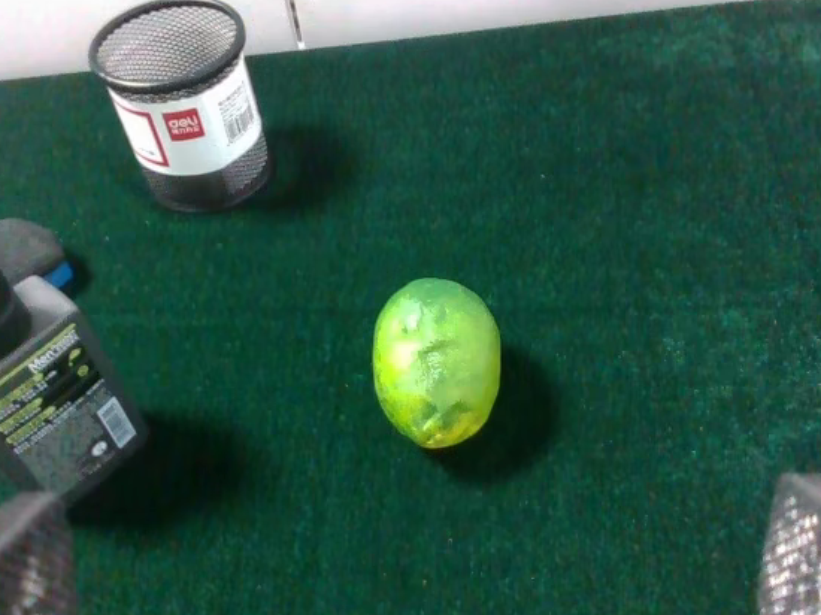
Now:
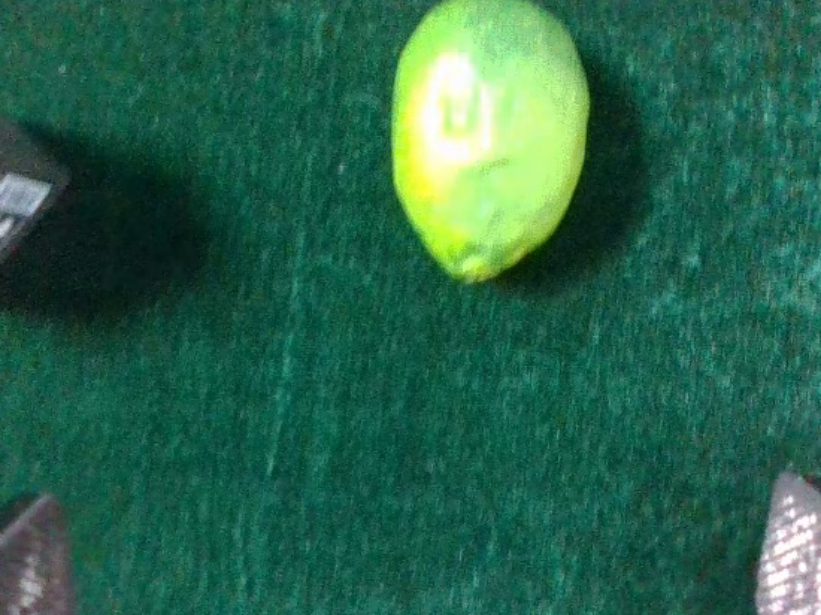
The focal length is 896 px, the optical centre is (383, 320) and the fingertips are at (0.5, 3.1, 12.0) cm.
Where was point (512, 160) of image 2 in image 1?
[446, 343]
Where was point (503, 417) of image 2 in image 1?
[470, 572]
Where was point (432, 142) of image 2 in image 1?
[395, 343]
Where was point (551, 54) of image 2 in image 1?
[468, 297]
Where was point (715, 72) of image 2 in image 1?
[592, 347]
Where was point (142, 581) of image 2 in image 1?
out of view
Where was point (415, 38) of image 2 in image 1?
[385, 307]
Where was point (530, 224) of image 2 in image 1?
[466, 390]
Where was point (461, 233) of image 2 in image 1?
[417, 394]
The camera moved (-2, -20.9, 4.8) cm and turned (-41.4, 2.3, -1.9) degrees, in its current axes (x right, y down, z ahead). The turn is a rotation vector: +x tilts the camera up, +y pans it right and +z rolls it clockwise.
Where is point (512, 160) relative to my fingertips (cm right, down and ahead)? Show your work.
Same point in image 1: (446, 343)
Lens distortion: small
Without the rotation = (446, 343) rotated by (41.4, -2.3, 1.9) degrees = (434, -426)
Parallax in y = -426 - 160 = -586 px
Pixels from centre = -426 - 320 = -746 px
Depth = (focal length × move down - pixels from centre × move ahead) / parallax = (896 × (-20.9) - (-746) × 4.8) / (-586) = (-18726.4 - (-3580.8)) / (-586) = -15145.6 / (-586) = 25.8 cm
Right of the camera = (x - centre x) × depth / focal length = (512 - 383) × 25.8 / 896 = 3.7 cm
Down from the camera = (y - centre y) × depth / focal length = (160 - 320) × 25.8 / 896 = -4.6 cm
Offset = (right, down, depth) - fingertips = (3.7, -4.6, 25.8) - (0.5, 3.1, 12.0) = (3.2, -7.7, 13.8) cm
Would closing now pinch that exact spot? no
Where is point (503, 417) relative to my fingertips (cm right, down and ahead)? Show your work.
Same point in image 1: (470, 572)
Lens distortion: small
Without the rotation = (470, 572) rotated by (41.4, -2.3, 1.9) degrees = (440, -108)
Parallax in y = -108 - 417 = -525 px
Pixels from centre = -108 - 320 = -428 px
Depth = (focal length × move down - pixels from centre × move ahead) / parallax = (896 × (-20.9) - (-428) × 4.8) / (-525) = (-18726.4 - (-2054.4)) / (-525) = -16672 / (-525) = 31.8 cm
Right of the camera = (x - centre x) × depth / focal length = (503 - 383) × 31.8 / 896 = 4.3 cm
Down from the camera = (y - centre y) × depth / focal length = (417 - 320) × 31.8 / 896 = 3.4 cm
Offset = (right, down, depth) - fingertips = (4.3, 3.4, 31.8) - (0.5, 3.1, 12.0) = (3.8, 0.3, 19.8) cm
Would closing now pinch that exact spot? no
